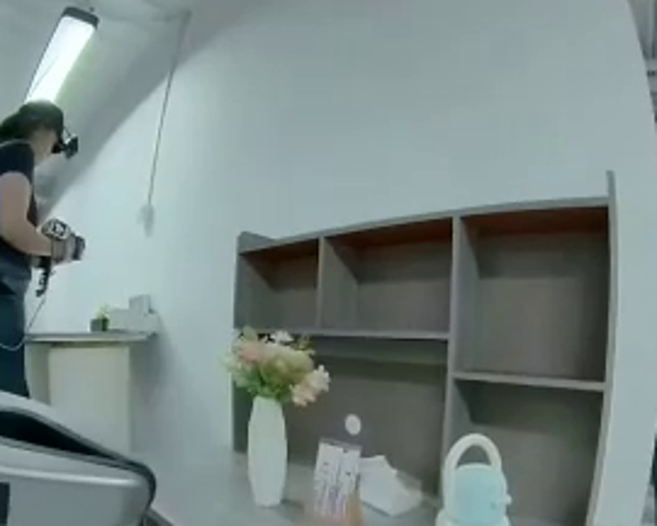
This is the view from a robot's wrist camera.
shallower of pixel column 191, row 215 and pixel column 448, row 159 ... pixel column 448, row 159
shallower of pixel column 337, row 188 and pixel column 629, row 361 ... pixel column 629, row 361
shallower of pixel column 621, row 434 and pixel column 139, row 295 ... pixel column 621, row 434
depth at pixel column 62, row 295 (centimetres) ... 317
